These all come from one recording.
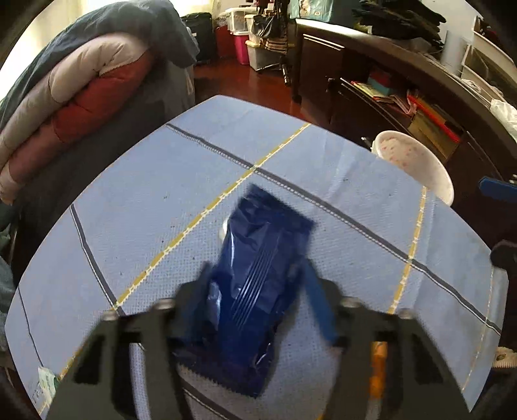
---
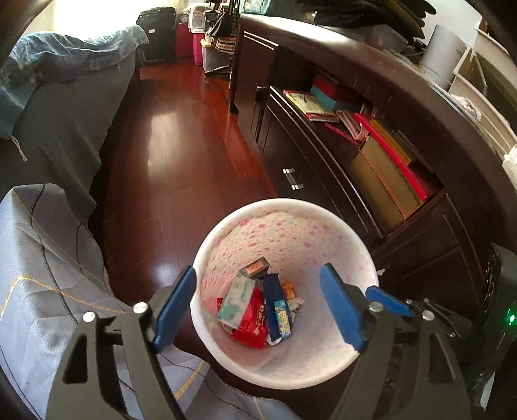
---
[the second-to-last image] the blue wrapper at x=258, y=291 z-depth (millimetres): 109
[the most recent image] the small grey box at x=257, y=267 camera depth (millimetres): 367
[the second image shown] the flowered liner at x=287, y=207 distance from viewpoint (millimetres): 250
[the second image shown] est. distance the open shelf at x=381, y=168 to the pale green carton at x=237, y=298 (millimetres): 451
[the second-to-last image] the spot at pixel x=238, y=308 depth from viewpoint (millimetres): 104
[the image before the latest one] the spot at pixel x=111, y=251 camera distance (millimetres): 136
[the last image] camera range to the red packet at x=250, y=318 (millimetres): 324
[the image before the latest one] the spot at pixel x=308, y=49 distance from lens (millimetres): 814
